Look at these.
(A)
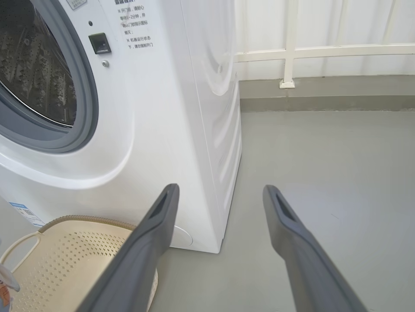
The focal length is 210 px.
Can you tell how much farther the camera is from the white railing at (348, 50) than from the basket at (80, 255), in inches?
11.3 inches
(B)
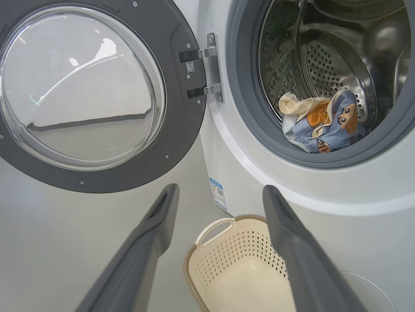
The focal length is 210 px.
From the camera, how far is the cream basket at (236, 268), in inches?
20.2 inches
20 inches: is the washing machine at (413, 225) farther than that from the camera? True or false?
false
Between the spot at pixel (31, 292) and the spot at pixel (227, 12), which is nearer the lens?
the spot at pixel (227, 12)
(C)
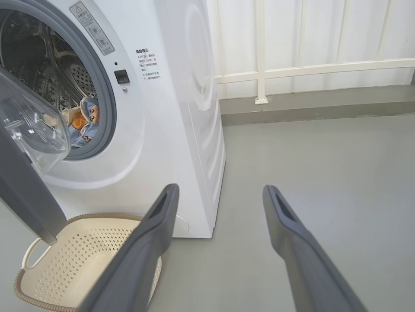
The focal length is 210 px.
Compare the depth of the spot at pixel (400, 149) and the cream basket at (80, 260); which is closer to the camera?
the cream basket at (80, 260)
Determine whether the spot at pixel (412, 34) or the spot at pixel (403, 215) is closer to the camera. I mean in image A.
the spot at pixel (403, 215)
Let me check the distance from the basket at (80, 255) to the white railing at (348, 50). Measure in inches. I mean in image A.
44.5 inches
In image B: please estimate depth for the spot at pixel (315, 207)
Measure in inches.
14.3 inches
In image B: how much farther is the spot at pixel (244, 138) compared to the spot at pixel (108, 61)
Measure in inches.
4.4 inches
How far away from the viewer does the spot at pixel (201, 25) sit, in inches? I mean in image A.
11.3 inches
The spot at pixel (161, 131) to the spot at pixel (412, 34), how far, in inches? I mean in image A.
42.3 inches
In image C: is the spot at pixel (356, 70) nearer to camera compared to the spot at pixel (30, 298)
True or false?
false
